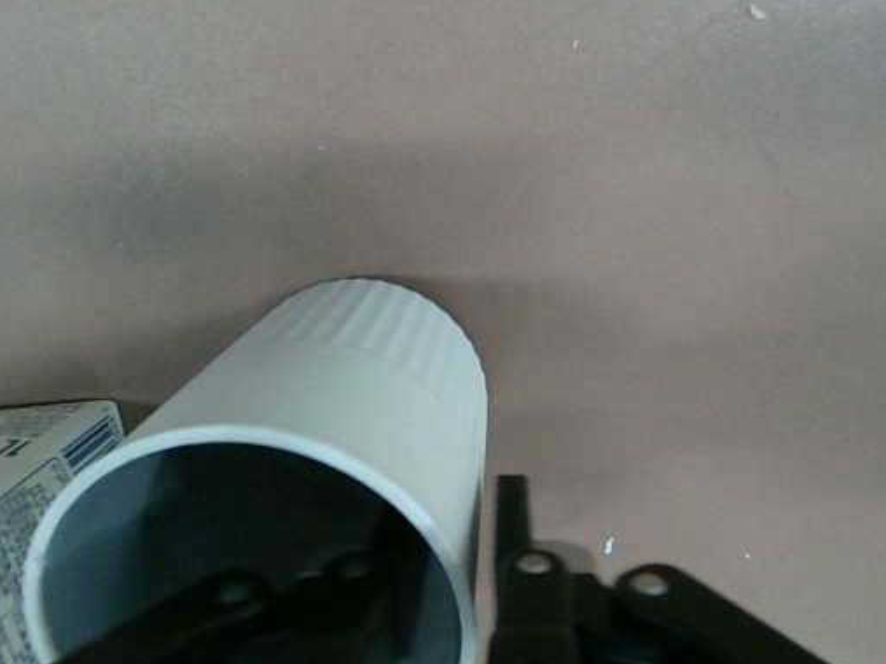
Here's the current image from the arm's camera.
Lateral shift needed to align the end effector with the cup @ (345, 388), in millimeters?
22 millimeters to the left, approximately.
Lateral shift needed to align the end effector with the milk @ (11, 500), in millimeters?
117 millimeters to the left, approximately.
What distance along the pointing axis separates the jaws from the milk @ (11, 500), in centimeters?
1.1 centimeters more.
